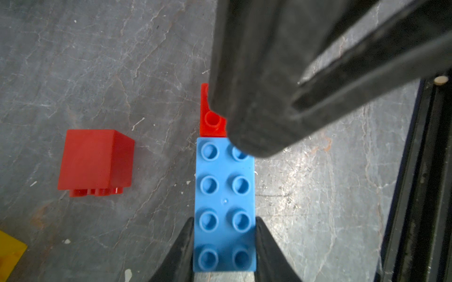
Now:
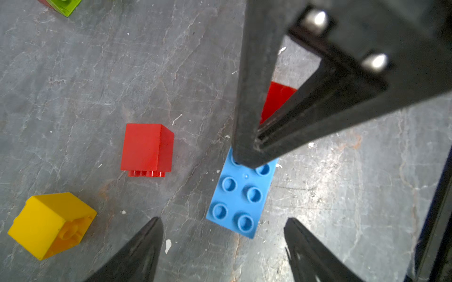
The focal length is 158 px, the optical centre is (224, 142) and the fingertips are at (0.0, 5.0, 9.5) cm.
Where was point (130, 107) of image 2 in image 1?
[77, 109]
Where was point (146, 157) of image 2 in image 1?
[93, 171]
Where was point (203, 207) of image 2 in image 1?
[170, 226]
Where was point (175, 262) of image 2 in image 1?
out of view
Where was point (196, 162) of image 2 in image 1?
[162, 173]
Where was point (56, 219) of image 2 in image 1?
out of view
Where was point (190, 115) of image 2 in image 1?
[154, 119]
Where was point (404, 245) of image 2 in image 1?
[373, 243]
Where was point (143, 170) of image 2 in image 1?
[90, 188]
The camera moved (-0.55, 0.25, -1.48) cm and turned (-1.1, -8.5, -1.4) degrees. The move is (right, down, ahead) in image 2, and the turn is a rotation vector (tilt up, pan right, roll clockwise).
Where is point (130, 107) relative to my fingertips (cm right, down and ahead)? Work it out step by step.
Match in image 1: (77, 109)
Lens distortion: small
With the camera's turn undone = (77, 109) rotated by (1.1, 8.5, 1.4) degrees = (116, 107)
Disparity in x = 116 - 130 = -14 px
Pixels from centre = 116 - 224 = -108 px
Depth = (focal length × move right - pixels from centre × move ahead) / disparity = (158 × (-0.55) - (-108) × (-1.48)) / (-14) = (-86.9 - 159.84) / (-14) = -246.74 / (-14) = 17.6 cm
Right of the camera ≈ -10.5 cm
Down from the camera ≈ -3.7 cm
Offset = (right, down, depth) - fingertips = (-10.5, -3.7, 17.6) - (0.0, 5.0, 9.5) = (-10.5, -8.7, 8.1) cm
Would closing now pinch that exact spot? no
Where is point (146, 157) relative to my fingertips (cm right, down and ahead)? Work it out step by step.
Match in image 1: (93, 171)
Lens distortion: small
With the camera's turn undone = (93, 171) rotated by (1.1, 8.5, 1.4) degrees = (128, 163)
Disparity in x = 128 - 146 = -18 px
Pixels from centre = 128 - 224 = -96 px
Depth = (focal length × move right - pixels from centre × move ahead) / disparity = (158 × (-0.55) - (-96) × (-1.48)) / (-18) = (-86.9 - 142.08) / (-18) = -228.98 / (-18) = 12.7 cm
Right of the camera = (x - centre x) × depth / focal length = (146 - 224) × 12.7 / 158 = -6.3 cm
Down from the camera = (y - centre y) × depth / focal length = (157 - 142) × 12.7 / 158 = 1.2 cm
Offset = (right, down, depth) - fingertips = (-6.3, 1.2, 12.7) - (0.0, 5.0, 9.5) = (-6.3, -3.8, 3.2) cm
Would closing now pinch that exact spot? no
